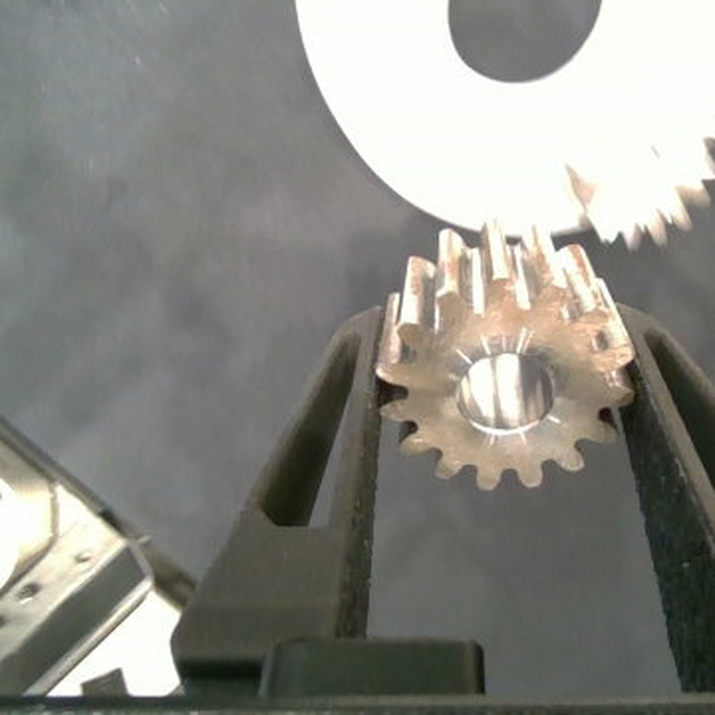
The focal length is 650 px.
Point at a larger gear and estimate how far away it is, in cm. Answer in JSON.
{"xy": [503, 350], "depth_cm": 10.2}
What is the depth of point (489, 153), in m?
0.21
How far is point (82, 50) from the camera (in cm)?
21.7
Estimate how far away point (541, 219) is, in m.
0.22
